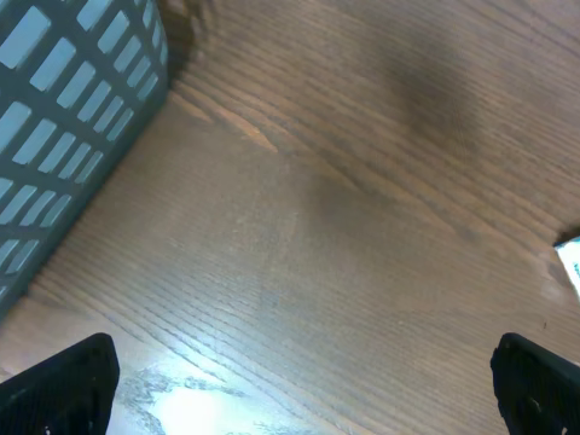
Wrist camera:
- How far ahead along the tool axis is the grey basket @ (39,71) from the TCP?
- 0.117m
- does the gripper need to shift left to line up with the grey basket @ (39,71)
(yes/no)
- yes
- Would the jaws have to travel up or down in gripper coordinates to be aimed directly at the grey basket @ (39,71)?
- up
